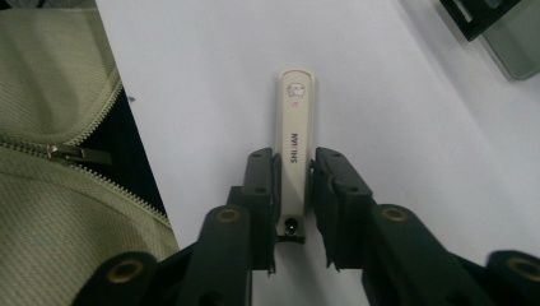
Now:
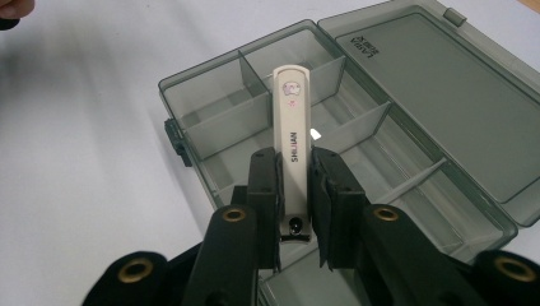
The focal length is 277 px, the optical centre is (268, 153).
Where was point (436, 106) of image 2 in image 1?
out of view
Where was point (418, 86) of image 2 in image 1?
out of view
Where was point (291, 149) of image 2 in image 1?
moved
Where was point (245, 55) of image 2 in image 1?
out of view
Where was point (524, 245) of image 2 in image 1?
out of view
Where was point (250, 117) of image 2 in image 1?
out of view
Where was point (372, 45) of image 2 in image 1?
out of view
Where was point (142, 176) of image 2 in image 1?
out of view
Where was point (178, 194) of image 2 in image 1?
out of view
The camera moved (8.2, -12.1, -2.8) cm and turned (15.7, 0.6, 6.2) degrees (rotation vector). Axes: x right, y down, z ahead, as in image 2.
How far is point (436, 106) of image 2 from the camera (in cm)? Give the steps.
In image 1: out of view, so can't triangulate
Depth by eye ≈ 22.2 cm
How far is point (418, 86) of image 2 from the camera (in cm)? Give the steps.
In image 1: out of view, so can't triangulate
Depth by eye ≈ 23.2 cm
